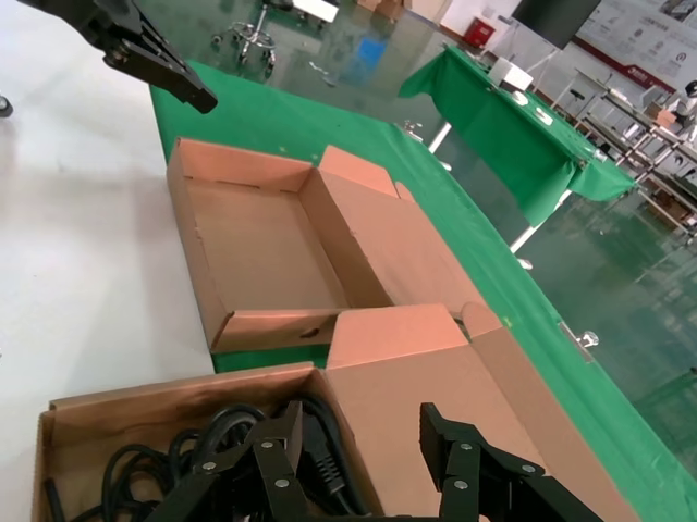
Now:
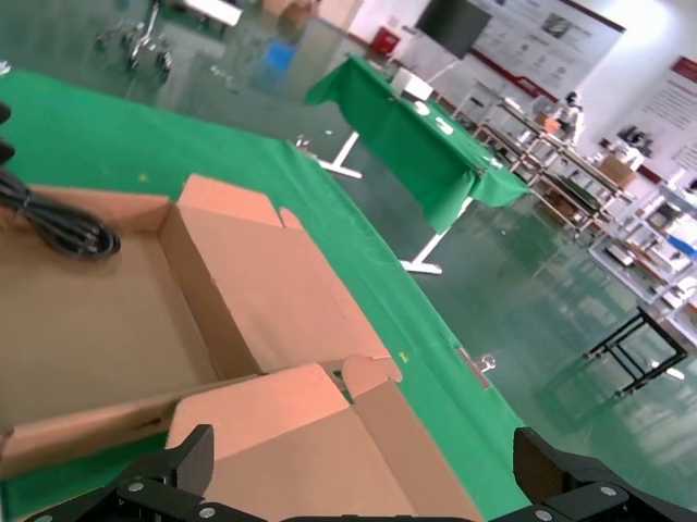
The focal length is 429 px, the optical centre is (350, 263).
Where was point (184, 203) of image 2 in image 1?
[323, 169]
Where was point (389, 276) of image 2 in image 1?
[492, 251]
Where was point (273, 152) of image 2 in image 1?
[385, 134]
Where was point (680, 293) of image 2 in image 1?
out of view
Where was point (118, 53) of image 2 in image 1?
[229, 51]
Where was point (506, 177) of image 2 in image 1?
[611, 170]
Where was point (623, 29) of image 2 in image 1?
out of view
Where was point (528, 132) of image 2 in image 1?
[637, 126]
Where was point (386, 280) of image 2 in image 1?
[490, 253]
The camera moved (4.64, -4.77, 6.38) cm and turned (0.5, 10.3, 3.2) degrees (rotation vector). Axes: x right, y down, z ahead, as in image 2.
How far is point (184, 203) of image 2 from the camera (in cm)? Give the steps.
Match in image 1: (323, 169)
Lens distortion: small
With the camera's turn undone = (323, 169) rotated by (-0.5, -10.3, -3.2) degrees = (239, 174)
Disparity in x = 239 - 184 = 55 px
Pixels from centre = 239 - 350 = -111 px
Depth = (focal length * move right - pixels from centre * move ahead) / disparity = (429 * 4.64 - (-111) * 6.38) / 55 = (1990.56 - (-708.18)) / 55 = 2698.74 / 55 = 49.1 cm
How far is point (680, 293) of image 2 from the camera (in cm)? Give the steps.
Match in image 1: out of view, so can't triangulate
Estimated depth: about 406.2 cm
